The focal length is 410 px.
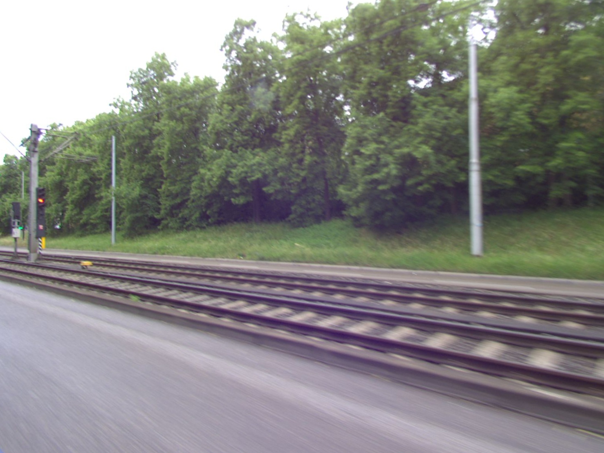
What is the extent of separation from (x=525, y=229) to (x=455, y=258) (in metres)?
3.85

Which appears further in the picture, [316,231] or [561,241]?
[316,231]

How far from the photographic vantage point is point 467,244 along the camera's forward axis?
19847 millimetres

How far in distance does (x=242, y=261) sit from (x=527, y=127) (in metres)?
16.8

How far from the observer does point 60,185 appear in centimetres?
5495

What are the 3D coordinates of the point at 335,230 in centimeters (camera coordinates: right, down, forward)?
(218, 29, 2653)

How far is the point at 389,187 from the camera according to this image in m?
20.4

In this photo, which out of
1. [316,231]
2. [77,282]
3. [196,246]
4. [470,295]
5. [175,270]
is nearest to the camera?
[470,295]

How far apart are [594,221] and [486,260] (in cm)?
541

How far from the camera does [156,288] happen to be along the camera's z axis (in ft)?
37.2

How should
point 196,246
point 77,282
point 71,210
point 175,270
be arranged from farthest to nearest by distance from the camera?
point 71,210
point 196,246
point 175,270
point 77,282

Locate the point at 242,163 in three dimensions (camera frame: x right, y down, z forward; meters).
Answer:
(-4.37, -4.44, 29.44)

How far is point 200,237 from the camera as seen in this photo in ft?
107

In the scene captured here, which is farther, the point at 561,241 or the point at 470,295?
the point at 561,241

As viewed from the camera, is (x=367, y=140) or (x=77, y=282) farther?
(x=367, y=140)

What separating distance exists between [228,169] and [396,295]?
2235cm

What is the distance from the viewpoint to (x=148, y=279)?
43.7 ft

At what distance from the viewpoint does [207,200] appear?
3368 cm

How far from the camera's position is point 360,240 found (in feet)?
78.2

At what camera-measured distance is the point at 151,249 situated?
34067 mm

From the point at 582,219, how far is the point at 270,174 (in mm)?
17892

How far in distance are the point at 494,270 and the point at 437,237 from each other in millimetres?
5069

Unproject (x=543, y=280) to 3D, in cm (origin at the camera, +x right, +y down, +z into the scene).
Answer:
(881, 192, 1516)
